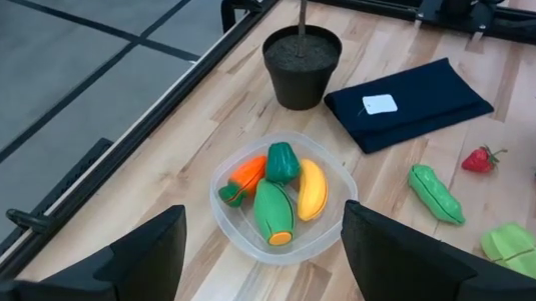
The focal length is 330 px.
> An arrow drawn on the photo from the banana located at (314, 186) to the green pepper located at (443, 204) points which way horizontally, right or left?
right
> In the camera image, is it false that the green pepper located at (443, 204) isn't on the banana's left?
no
